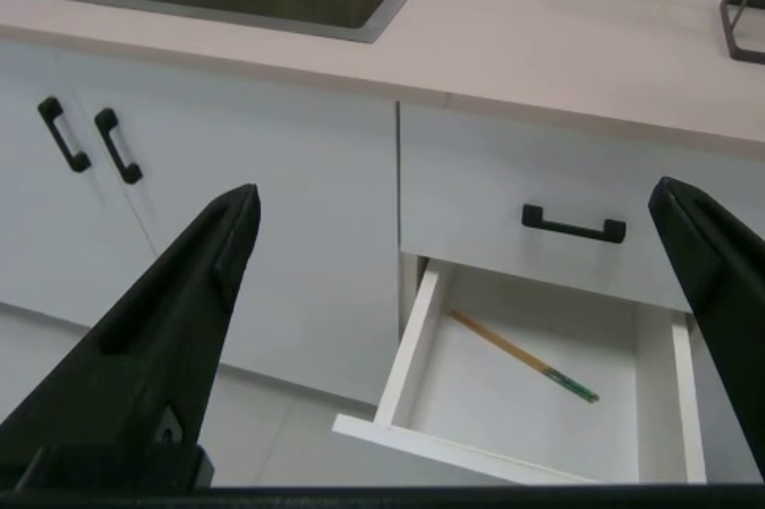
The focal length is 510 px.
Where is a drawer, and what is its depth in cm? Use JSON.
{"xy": [478, 414], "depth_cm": 67.6}
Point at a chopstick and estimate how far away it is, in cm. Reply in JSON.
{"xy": [555, 375], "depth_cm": 71.0}
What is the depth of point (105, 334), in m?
0.08
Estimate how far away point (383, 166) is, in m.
0.55
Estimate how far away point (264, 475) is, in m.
0.93
